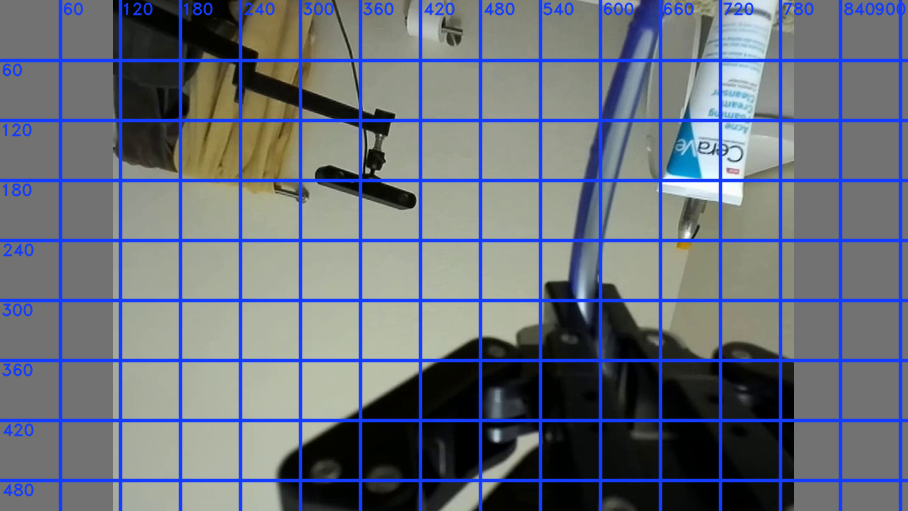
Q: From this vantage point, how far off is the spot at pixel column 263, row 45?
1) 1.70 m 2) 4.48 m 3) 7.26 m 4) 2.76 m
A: 1
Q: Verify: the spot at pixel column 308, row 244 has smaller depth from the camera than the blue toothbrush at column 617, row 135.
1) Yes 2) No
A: 2
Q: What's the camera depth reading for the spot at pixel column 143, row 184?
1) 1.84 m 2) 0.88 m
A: 1
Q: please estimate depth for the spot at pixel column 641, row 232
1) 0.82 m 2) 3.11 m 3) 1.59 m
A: 3
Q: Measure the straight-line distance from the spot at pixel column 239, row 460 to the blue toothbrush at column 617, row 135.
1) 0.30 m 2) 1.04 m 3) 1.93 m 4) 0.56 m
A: 3
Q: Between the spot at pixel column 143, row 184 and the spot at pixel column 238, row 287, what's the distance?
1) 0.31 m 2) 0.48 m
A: 2
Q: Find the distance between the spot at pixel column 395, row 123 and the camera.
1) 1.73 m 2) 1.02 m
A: 1
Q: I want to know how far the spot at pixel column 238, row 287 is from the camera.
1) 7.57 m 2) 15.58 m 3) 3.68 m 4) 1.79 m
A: 4
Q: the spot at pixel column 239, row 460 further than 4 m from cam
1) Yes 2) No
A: 2
